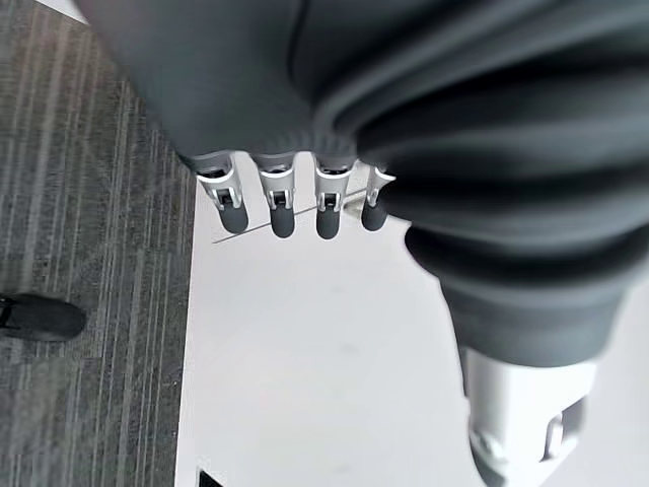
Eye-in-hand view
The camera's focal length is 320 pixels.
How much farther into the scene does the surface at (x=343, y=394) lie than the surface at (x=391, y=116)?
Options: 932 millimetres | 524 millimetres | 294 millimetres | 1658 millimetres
294 millimetres
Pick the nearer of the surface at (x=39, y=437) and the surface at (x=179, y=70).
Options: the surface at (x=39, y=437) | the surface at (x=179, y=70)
the surface at (x=179, y=70)
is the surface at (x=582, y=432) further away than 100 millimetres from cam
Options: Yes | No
Yes
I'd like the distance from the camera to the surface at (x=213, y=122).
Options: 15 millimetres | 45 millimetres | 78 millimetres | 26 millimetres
78 millimetres
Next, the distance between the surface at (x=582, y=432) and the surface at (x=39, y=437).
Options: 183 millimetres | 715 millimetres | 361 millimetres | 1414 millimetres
715 millimetres
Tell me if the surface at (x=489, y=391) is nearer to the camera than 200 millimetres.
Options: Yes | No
Yes
